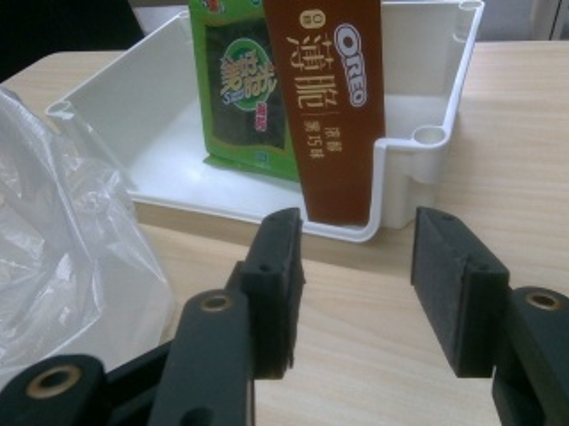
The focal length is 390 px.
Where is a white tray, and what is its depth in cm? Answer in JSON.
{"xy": [130, 110], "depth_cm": 34.9}
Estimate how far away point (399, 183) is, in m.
0.214
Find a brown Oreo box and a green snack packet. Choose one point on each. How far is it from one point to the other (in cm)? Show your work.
Brown Oreo box: pixel (324, 31), depth ≈ 17.8 cm
Green snack packet: pixel (246, 134), depth ≈ 30.2 cm
Difference across the image ≈ 6.5 cm
Depth difference = 30.2 - 17.8 = 12.4 cm
Total distance = √(difference across the image² + depth difference²) = √(6.5² + 12.4²) = 14.0 cm
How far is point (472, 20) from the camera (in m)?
0.290
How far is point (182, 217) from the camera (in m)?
0.304
